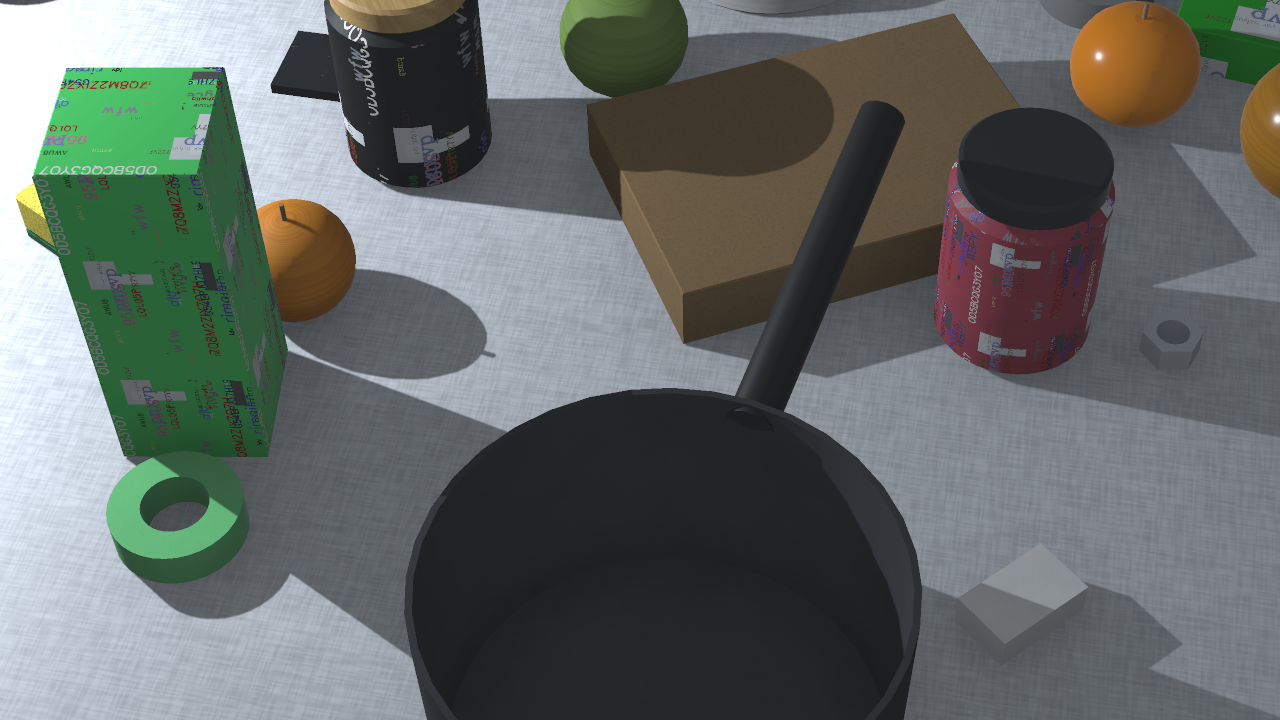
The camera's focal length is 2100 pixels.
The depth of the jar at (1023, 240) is 95.6 centimetres.
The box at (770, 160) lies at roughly 108.3 centimetres from the camera.
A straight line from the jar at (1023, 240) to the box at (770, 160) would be 17.3 centimetres long.
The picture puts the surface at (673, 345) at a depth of 104.8 centimetres.
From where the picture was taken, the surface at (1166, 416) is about 100.9 centimetres away.
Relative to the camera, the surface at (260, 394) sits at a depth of 98.8 centimetres.
